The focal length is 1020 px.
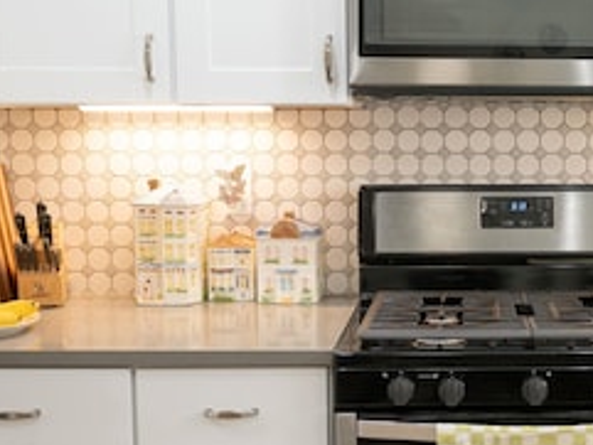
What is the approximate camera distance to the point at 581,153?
8.38 feet

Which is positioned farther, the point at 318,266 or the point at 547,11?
the point at 318,266

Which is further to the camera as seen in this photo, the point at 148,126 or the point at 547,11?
the point at 148,126

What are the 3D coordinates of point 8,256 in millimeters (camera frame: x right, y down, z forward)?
(-699, 87, 2702)

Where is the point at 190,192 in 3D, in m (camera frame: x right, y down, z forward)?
(-0.26, -0.07, 2.71)

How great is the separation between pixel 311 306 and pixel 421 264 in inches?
11.6

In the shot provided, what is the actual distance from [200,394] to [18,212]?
0.94 meters

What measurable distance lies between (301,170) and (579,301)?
798 millimetres

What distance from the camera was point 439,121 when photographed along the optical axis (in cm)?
261

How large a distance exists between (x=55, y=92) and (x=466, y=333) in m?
1.09

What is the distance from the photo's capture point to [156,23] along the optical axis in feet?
7.85

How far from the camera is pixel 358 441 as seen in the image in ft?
6.67

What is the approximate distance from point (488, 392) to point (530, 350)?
0.12 m

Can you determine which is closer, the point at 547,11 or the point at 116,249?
the point at 547,11

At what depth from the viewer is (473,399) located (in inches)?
77.7

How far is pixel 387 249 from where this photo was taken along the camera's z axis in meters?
2.54

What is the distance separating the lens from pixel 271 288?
101 inches

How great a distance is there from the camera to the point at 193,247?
259 cm

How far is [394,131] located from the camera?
263cm

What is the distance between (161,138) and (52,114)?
0.92 ft

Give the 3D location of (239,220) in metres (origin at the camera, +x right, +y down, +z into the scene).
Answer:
(-0.14, -0.01, 2.71)
